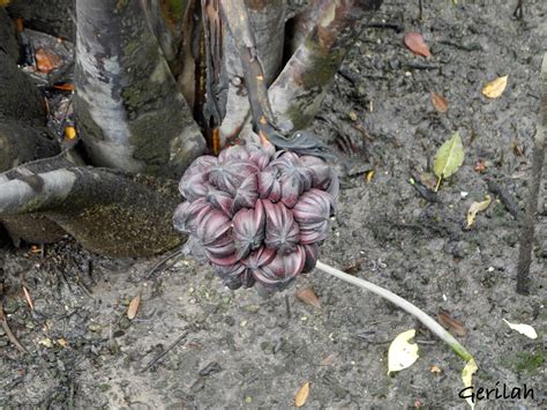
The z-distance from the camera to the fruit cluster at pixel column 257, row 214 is 71 inches.
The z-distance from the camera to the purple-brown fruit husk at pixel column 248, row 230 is 71 inches.
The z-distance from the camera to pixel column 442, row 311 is 105 inches.
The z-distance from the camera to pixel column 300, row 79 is 94 inches.
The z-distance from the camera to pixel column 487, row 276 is 106 inches.
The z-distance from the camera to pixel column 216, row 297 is 106 inches.
